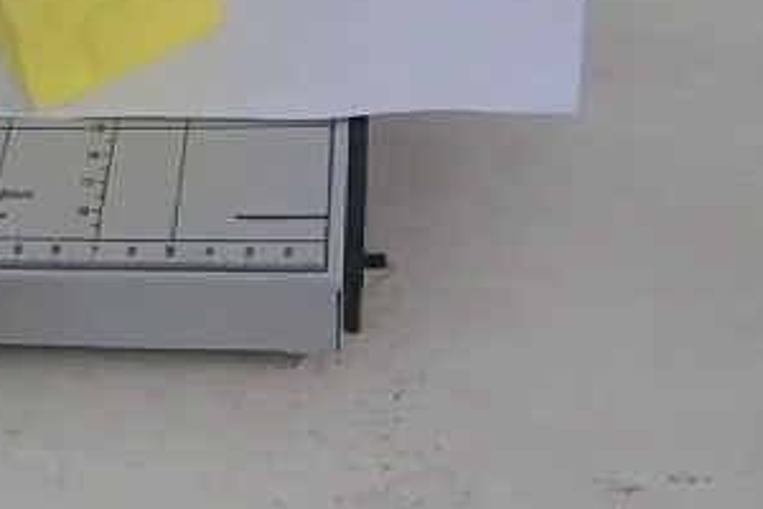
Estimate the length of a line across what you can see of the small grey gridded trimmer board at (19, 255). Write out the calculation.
Actual size ~ 6.3 cm
Opposite edges: (18, 343), (23, 120)
Size in the image = sqrt((23 - 18)**2 + (343 - 120)**2) = 223 px
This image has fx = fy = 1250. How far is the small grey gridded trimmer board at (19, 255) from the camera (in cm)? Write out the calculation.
Distance = focal length * actual size / size in the image = 1250 * 6.3 / 223 = 35.3 cm
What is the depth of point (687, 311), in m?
0.340
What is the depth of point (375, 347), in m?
0.344
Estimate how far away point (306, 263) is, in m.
0.314
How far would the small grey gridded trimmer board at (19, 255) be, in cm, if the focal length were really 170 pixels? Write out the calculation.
Distance = focal length * actual size / size in the image = 170 * 6.3 / 223 = 4.8 cm
